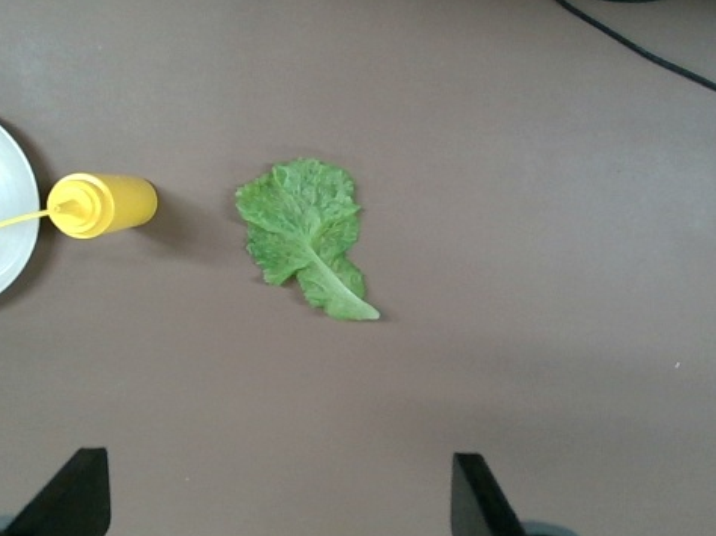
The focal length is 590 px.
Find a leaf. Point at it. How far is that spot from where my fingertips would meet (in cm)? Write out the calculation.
Where the fingertips would meet: pixel (285, 465), depth ≈ 16.4 cm
Leaf: pixel (298, 209), depth ≈ 54.8 cm
Ahead = object depth - fingertip depth = 54.8 - 16.4 = 38.4 cm
Right of the fingertips ≈ -1.3 cm
Down from the fingertips ≈ -10.1 cm
Total distance = √(ahead² + right² + down²) = √(38.4² + (-1.3)² + (-10.1)²) = 39.7 cm
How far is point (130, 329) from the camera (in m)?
0.57
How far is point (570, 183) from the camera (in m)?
0.57
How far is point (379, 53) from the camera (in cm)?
55.2
